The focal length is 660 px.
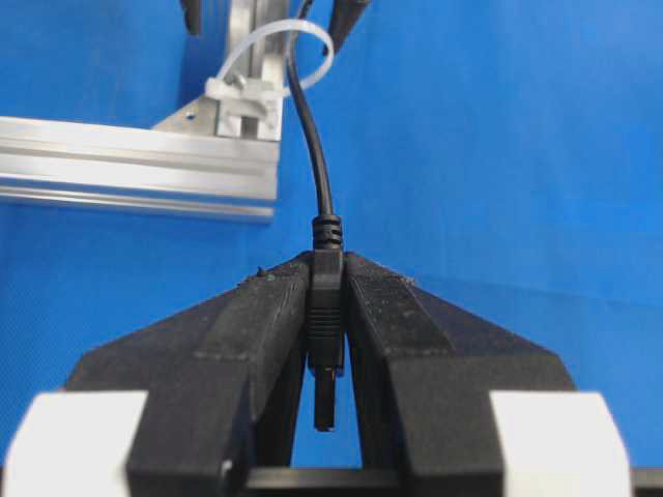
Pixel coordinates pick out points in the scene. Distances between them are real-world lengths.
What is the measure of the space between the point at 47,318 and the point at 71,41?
0.484 feet

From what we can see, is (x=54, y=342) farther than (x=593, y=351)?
No

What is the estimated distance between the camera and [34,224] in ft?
0.971

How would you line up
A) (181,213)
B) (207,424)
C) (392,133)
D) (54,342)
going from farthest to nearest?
(392,133)
(181,213)
(54,342)
(207,424)

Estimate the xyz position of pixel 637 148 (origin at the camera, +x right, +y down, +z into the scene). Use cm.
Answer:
(17.7, -5.3, 36.6)

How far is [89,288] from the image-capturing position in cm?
28.8

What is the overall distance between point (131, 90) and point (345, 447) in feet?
0.662

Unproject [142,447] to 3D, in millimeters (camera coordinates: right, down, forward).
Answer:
(-17, 19, 62)

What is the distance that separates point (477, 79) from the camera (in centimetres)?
36.8

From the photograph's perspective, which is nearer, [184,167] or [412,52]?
[184,167]

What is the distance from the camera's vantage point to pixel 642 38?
0.400 metres

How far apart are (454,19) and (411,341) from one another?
339 mm

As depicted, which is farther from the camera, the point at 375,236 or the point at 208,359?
the point at 375,236

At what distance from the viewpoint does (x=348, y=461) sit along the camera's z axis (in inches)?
10.92

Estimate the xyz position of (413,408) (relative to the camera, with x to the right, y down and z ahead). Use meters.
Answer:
(0.010, 0.017, 0.067)

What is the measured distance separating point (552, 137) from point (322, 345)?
0.263 meters

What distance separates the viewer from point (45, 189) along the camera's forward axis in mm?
285

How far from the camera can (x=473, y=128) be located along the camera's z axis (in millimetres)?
354

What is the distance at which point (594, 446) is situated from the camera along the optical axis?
62 mm

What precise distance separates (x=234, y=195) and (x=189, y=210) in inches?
1.01

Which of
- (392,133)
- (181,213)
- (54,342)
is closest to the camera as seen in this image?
(54,342)

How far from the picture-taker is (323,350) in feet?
0.476
